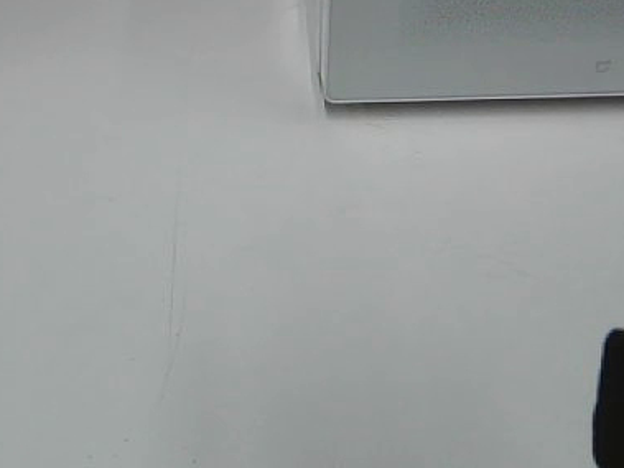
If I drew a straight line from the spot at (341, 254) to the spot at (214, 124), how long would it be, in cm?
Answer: Straight line: 12.5 centimetres.
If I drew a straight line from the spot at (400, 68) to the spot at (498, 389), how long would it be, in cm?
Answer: Straight line: 19.0 centimetres.
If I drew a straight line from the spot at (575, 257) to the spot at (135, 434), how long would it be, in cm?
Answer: Straight line: 23.2 centimetres.
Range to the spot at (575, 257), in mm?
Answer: 423 millimetres or so.
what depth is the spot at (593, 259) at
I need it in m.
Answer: Its depth is about 0.423 metres.
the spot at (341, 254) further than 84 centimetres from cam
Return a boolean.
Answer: False
